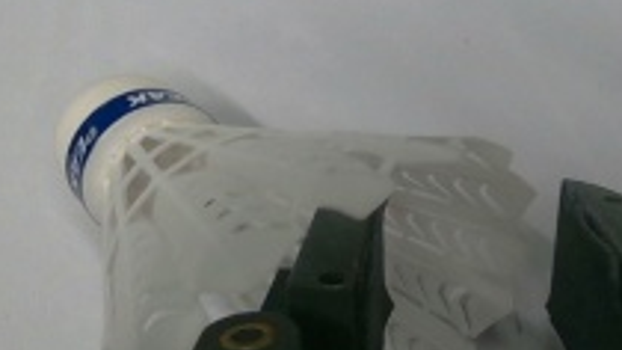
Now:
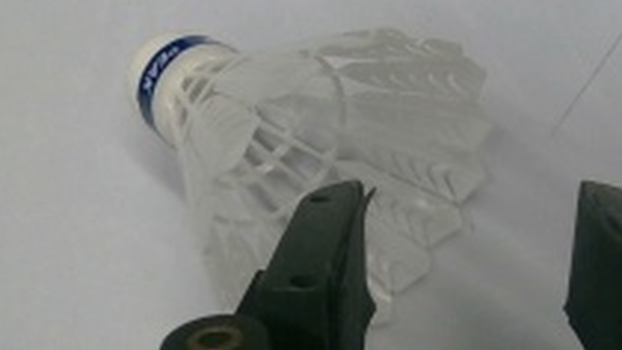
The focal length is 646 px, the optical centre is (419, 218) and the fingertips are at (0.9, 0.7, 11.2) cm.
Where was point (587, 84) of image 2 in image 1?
out of view
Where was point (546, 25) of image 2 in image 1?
[619, 56]
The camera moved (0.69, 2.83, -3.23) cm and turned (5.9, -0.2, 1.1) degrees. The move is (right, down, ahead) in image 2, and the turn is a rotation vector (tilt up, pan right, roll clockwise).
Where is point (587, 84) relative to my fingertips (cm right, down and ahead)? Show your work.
Same point in image 1: out of view, so can't triangulate
Depth ~ 15.0 cm
Right of the camera = (x - centre x) * depth / focal length = (587 - 419) * 15.0 / 646 = 3.9 cm
Down from the camera = (y - centre y) * depth / focal length = (84 - 218) * 15.0 / 646 = -3.1 cm
From the fingertips = (right, down, depth) - fingertips = (3.9, -3.1, 15.0) - (0.9, 0.7, 11.2) = (3.0, -3.8, 3.8) cm
If I closed now, would that point be between the fingertips? no
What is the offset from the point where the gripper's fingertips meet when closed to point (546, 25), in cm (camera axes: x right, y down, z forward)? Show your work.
Same point in image 1: (619, 56)
Lens distortion: small
Corrected for the turn = (619, 56) rotated by (-5.9, 0.2, -1.1) degrees = (615, 121)
Shift in y = 121 - 25 = 96 px
Pixels from centre = 121 - 218 = -97 px
Depth = (focal length * move down - pixels from centre * move ahead) / shift = (646 * 2.83 - (-97) * (-3.23)) / 96 = (1828.18 - 313.31) / 96 = 1514.87 / 96 = 15.8 cm
Right of the camera = (x - centre x) * depth / focal length = (546 - 419) * 15.8 / 646 = 3.1 cm
Down from the camera = (y - centre y) * depth / focal length = (25 - 218) * 15.8 / 646 = -4.7 cm
From the fingertips = (right, down, depth) - fingertips = (3.1, -4.7, 15.8) - (0.9, 0.7, 11.2) = (2.2, -5.4, 4.6) cm
If I closed now, would that point be between the fingertips? no
